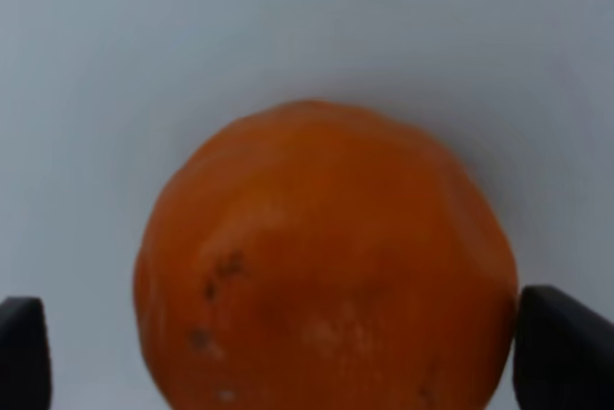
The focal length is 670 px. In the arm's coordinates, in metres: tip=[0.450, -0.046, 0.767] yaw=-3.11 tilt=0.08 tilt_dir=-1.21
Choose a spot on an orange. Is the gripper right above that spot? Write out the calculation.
Orange: pixel (325, 265)
Spot straight below the gripper: (282, 328)
Error right in the picture ≈ 0.007 m
Error up in the picture ≈ 0.020 m
Picture right, in the arm's axes = (cos(yaw), sin(yaw)) = (cos(-3.11), sin(-3.11)) = (-1.000, -0.032)
Picture up, in the arm's axes = (-sin(yaw), cos(yaw)) = (0.032, -1.000)
Move = error right · picture right + error up · picture up = 0.007 · (-1.000, -0.032) + 0.020 · (0.032, -1.000) = (-0.006, -0.020) m
Target = tip + move = (0.450, -0.046) + (-0.006, -0.020) = (0.444, -0.066) m
Length of the move = √((-0.006)² + (-0.020)²) = 0.021 m
Lined up (within 0.02 m)? 0.021 ≥ 0.02, so no
